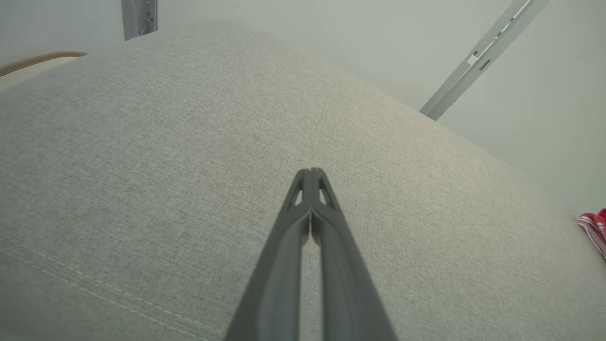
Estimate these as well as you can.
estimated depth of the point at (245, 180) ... 20 cm
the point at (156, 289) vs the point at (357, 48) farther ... the point at (357, 48)
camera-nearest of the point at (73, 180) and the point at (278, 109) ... the point at (73, 180)
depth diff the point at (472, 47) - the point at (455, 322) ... 45 cm
